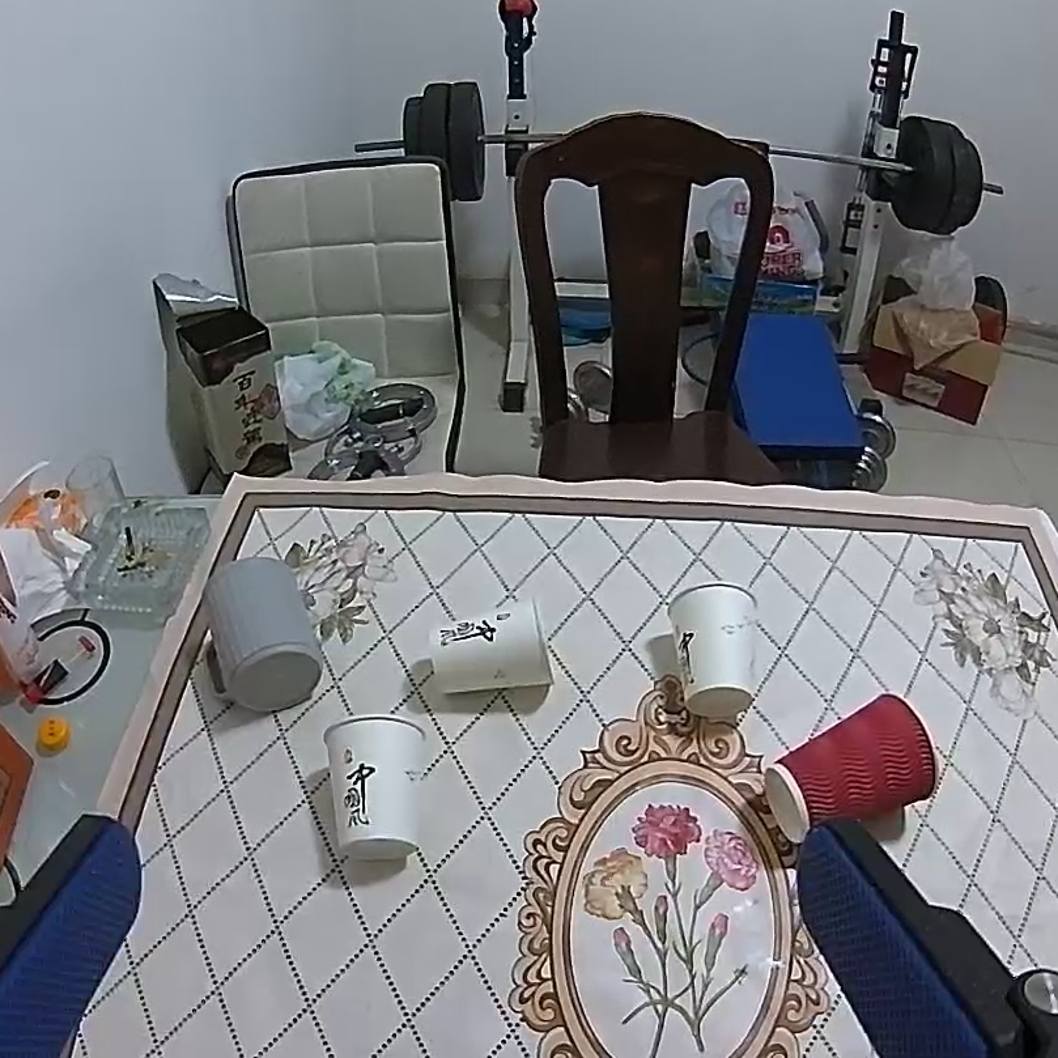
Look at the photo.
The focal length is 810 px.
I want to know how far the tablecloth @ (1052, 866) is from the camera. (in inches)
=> I'd estimate 18.7 in.
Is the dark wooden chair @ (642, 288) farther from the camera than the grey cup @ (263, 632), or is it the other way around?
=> That's the dark wooden chair.
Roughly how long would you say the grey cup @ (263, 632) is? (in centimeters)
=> It's about 12.7 cm long.
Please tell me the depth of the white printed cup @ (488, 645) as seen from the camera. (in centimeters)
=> Depth: 59.9 cm.
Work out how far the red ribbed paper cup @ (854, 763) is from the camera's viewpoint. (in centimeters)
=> Approximately 49.2 cm.
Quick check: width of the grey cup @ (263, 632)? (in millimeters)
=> The grey cup @ (263, 632): about 87 mm.
